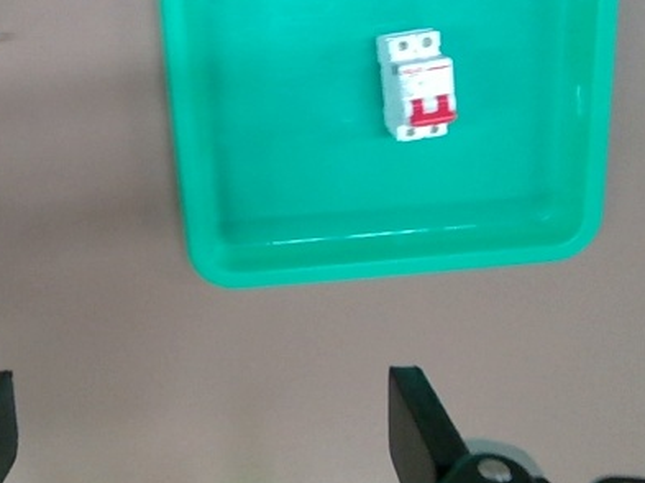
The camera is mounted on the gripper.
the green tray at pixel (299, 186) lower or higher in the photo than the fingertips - Higher.
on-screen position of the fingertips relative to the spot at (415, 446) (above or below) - Above.
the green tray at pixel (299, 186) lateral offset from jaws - Right 0.06 m.
